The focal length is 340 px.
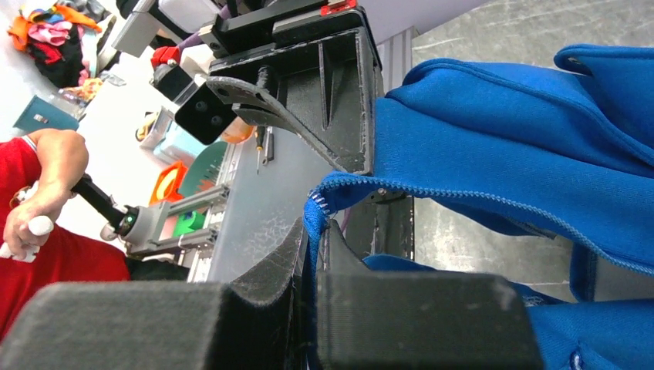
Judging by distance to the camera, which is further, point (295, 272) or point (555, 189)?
point (555, 189)

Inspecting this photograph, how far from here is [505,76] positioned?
16.7 cm

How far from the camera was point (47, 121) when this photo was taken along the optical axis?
85.78 inches

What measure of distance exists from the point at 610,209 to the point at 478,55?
48.2 cm

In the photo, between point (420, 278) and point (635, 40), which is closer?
point (420, 278)

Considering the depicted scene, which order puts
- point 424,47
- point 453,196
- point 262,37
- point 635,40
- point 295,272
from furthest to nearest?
1. point 424,47
2. point 635,40
3. point 262,37
4. point 453,196
5. point 295,272

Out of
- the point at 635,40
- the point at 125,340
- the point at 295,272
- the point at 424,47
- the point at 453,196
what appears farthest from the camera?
the point at 424,47

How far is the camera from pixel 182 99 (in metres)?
0.235

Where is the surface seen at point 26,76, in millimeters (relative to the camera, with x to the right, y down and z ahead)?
(-2125, -740, 2297)

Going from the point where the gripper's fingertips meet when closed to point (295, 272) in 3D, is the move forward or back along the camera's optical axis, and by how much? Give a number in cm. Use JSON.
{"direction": "back", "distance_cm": 6.5}

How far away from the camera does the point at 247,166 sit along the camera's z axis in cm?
85.6

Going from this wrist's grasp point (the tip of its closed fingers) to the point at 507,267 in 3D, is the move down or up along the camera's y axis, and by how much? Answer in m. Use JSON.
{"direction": "down", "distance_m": 0.079}

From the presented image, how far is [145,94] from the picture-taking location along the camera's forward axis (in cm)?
265.2

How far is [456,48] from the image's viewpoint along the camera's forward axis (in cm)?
59.9

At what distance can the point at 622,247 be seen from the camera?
0.150m

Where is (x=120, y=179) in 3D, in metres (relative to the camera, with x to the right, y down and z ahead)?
(-1.536, -0.031, 2.402)

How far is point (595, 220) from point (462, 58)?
496 mm

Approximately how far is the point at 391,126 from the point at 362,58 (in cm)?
3.8

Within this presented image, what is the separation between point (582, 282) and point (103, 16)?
3.319m

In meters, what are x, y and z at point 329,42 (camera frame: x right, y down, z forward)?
(-0.002, -0.076, 0.180)

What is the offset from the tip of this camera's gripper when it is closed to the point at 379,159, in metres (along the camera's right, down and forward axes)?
(0.028, -0.030, 0.012)

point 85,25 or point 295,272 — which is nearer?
point 295,272

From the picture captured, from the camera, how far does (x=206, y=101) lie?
0.243 m

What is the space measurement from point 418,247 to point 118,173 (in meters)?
2.558

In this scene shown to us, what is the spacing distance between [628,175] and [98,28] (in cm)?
323.9

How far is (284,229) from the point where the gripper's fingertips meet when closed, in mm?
523

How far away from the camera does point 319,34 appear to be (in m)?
0.181
